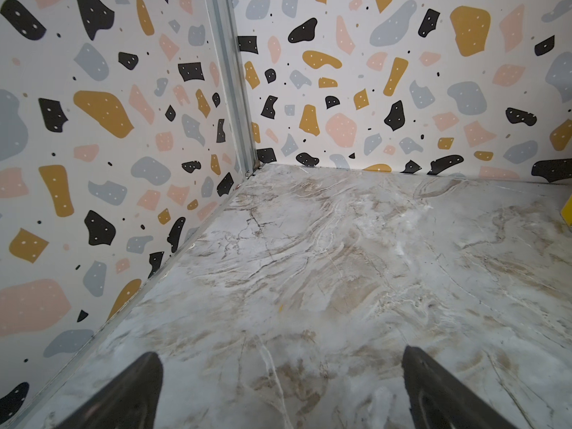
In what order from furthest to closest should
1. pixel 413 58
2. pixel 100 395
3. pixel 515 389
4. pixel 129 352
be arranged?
pixel 413 58, pixel 129 352, pixel 515 389, pixel 100 395

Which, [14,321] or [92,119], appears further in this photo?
[92,119]

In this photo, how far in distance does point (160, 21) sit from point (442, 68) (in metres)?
0.403

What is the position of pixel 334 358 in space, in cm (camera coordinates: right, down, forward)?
(3.9, 11.1, 19.6)

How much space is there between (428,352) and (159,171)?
37.8cm

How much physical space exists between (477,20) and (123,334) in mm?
548

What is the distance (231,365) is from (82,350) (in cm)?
20.4

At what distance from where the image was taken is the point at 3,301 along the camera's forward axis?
21.3 centimetres

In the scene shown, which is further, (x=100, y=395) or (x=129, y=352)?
(x=129, y=352)

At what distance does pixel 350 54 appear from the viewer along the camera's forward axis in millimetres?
402

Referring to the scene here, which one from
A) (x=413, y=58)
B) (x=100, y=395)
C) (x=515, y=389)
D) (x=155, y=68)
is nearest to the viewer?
(x=100, y=395)

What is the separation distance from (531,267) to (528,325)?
0.074 m

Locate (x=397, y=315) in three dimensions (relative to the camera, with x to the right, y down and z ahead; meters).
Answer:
(0.102, 0.087, 0.221)

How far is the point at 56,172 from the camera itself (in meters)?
0.247

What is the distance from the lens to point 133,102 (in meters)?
0.317

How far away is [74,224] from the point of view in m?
0.263

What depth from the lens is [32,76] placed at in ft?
0.749

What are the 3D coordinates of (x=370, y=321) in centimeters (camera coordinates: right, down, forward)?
(7.6, 9.1, 21.9)

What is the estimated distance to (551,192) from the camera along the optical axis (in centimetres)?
34.4

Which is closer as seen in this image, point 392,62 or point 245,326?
point 245,326

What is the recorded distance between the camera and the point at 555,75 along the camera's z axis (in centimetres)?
33.9

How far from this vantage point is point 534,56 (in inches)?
13.30

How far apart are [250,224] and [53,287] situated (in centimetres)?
22.5
